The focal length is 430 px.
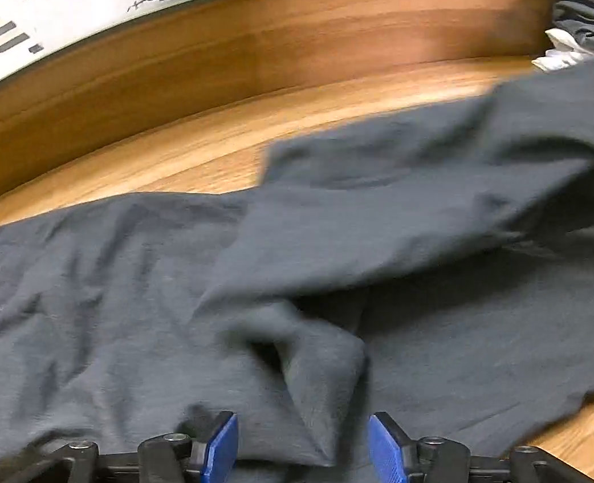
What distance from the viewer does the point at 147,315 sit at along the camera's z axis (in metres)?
0.260

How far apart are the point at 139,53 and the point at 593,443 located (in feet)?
1.697

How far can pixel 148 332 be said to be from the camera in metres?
0.250

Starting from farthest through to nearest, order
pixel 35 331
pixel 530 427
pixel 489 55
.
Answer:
pixel 489 55
pixel 35 331
pixel 530 427

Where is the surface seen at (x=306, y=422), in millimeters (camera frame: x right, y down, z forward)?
(4, 85, 189)

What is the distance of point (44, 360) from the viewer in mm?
234

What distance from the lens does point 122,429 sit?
0.197 metres

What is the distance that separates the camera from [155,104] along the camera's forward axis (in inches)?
18.00

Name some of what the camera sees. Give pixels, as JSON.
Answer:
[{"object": "dark trousers", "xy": [510, 177]}]

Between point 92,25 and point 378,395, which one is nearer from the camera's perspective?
point 378,395

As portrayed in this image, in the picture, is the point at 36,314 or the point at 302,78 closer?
the point at 36,314

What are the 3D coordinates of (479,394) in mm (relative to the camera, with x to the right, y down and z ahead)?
(103, 83, 211)

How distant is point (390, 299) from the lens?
0.256 meters

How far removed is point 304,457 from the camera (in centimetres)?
17.9

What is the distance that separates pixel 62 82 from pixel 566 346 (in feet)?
1.705

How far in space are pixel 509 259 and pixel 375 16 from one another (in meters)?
0.340

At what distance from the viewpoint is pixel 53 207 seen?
407 millimetres

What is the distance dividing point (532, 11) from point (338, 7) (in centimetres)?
27.4
